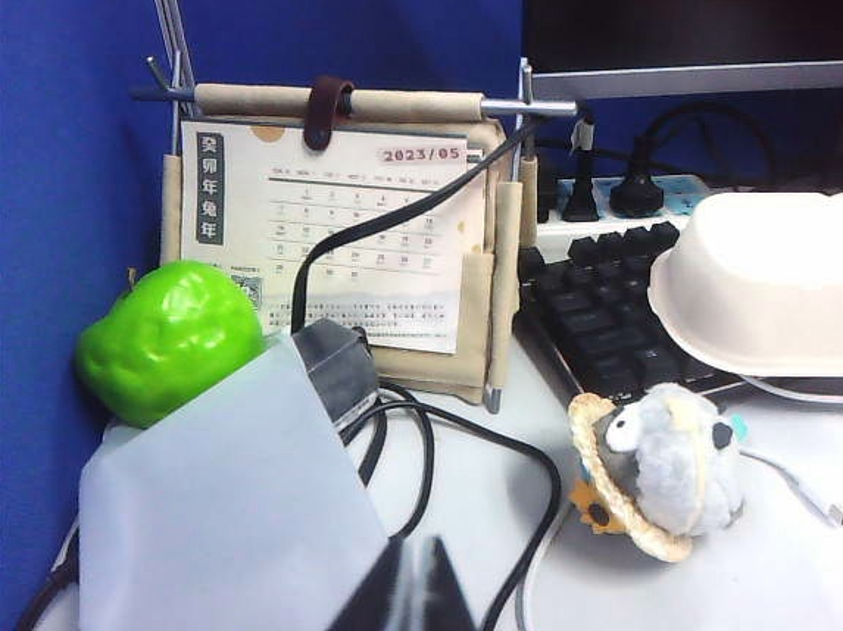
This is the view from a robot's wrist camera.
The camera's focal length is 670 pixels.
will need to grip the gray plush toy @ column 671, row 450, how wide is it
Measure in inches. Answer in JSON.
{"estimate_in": 1.8}
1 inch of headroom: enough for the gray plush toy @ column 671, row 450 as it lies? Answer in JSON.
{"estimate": false}
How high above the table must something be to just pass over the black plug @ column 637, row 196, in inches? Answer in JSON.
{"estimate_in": 3.2}
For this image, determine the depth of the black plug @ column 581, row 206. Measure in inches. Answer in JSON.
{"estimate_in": 18.9}
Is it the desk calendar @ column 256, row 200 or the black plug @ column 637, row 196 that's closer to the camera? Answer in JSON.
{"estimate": "desk calendar"}
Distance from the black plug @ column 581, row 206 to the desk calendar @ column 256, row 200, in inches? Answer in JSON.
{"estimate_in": 8.9}
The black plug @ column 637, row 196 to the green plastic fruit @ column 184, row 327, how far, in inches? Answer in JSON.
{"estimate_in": 12.3}
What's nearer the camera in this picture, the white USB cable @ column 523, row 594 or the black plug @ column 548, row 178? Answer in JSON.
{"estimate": "white USB cable"}
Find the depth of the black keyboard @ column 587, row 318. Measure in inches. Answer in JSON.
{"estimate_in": 14.4}
